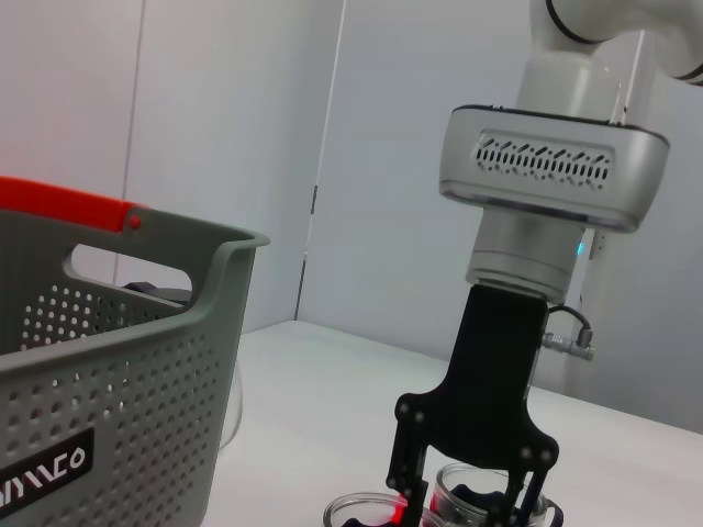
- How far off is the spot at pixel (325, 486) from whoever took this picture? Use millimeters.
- 524 millimeters.
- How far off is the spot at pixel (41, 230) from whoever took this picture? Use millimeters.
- 501 millimeters.
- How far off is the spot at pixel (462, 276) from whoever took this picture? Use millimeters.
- 928 millimeters.
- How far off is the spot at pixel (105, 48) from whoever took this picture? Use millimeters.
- 586 millimeters.
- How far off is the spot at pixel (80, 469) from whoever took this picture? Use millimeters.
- 296 millimeters.
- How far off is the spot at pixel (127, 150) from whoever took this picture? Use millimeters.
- 636 millimeters.
